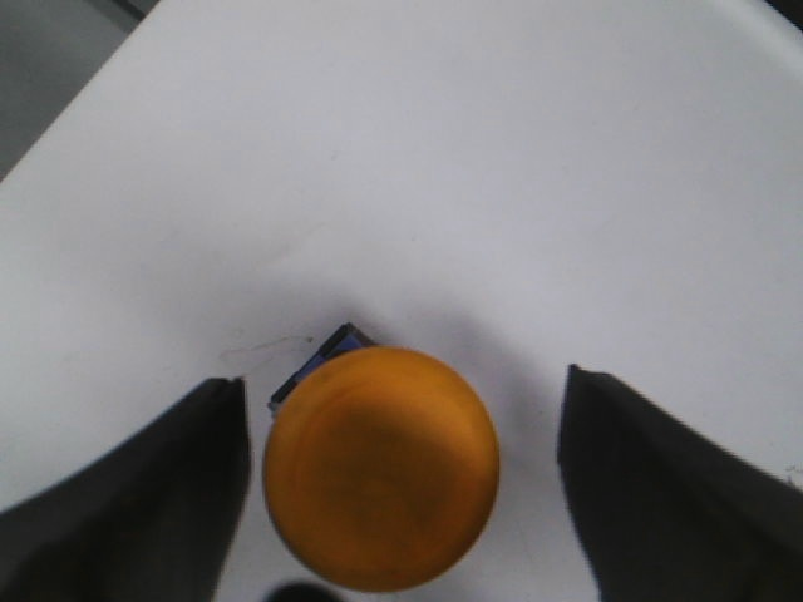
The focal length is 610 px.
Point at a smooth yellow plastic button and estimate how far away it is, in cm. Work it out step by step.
Position in the image: (383, 448)
Endpoints: (296, 554), (467, 384)
Size in the image = sqrt((467 - 296)**2 + (554 - 384)**2) = 241 px
Real size ~ 3.8 cm
Depth = focal length * real size / size in the image = 610 * 3.8 / 241 = 9.6 cm
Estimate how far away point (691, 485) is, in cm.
8.0
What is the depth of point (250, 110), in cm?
17.6
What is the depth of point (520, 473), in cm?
17.8
